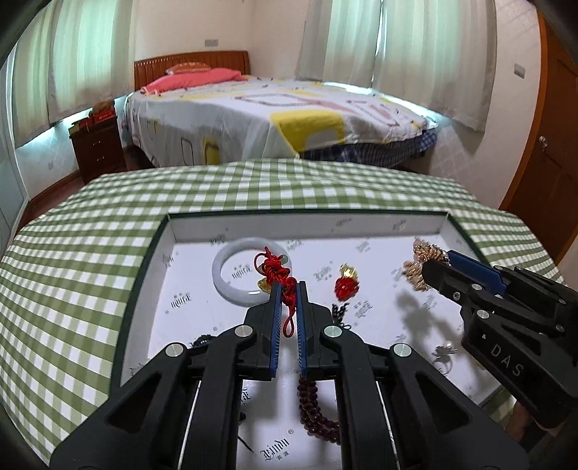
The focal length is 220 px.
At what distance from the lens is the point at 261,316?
8.9cm

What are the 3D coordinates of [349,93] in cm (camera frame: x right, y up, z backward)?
(37.9, 89.3, -117.9)

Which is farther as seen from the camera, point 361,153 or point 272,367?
point 361,153

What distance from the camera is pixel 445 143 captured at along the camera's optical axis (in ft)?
3.929

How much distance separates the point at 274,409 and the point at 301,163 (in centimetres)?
37.4

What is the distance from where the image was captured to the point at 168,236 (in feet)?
0.621

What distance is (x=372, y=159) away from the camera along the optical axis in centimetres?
69.6

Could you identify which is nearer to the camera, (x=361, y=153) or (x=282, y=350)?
(x=282, y=350)

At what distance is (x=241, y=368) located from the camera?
0.208 feet

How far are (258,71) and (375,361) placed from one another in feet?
9.263

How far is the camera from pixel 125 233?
0.699ft

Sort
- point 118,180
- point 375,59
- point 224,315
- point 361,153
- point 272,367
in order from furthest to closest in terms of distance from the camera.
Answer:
point 375,59, point 361,153, point 118,180, point 224,315, point 272,367

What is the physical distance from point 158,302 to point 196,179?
8.27 inches

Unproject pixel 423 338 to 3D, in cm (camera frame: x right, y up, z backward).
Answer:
(11.1, -8.7, -14.5)

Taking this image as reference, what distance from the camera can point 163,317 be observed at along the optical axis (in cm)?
14.7

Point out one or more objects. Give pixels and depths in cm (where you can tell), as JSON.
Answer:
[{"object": "green checked cloth", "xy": [90, 260]}, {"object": "wooden nightstand", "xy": [99, 148]}, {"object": "red cord charm", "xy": [276, 273]}, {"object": "wooden door", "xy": [545, 144]}, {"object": "white bangle", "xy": [231, 286]}, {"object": "green-rimmed tray", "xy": [303, 213], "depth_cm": 21.0}]

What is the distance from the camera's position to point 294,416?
0.103 m

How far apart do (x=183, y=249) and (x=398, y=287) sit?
20.9 centimetres
